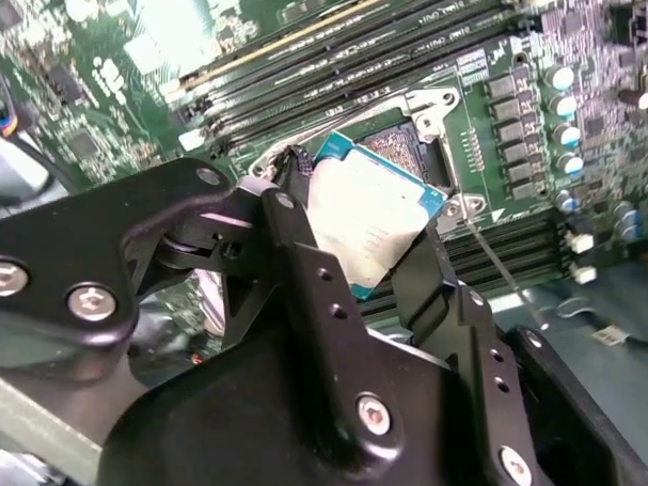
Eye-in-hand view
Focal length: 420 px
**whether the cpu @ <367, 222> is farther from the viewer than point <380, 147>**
no

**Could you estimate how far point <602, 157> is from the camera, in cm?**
20

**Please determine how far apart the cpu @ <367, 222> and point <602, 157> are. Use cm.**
13

